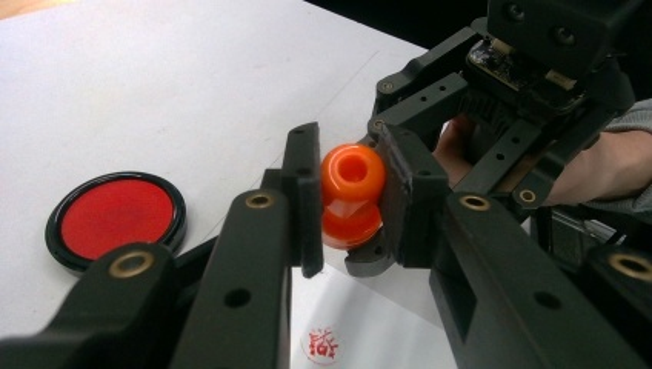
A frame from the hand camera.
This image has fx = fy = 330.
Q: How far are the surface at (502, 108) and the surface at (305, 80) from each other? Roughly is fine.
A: roughly 9 inches
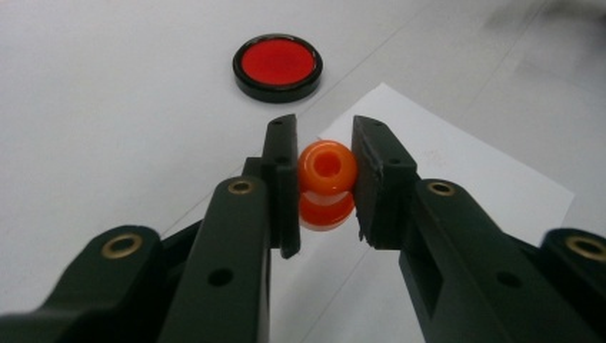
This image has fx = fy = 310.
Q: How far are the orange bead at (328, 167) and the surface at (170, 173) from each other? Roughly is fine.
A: roughly 5 inches
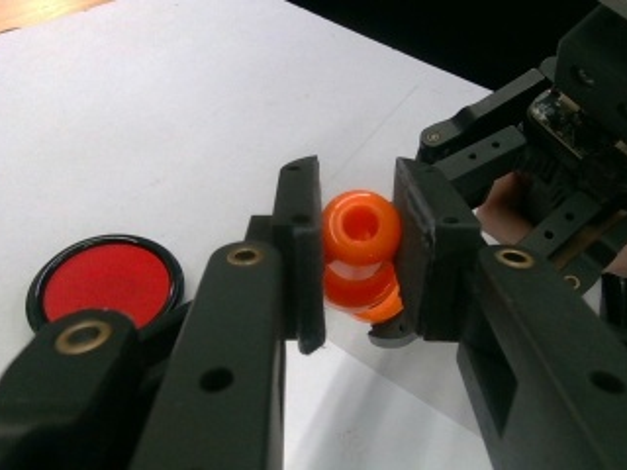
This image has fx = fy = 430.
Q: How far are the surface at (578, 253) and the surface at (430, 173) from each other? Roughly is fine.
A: roughly 3 inches
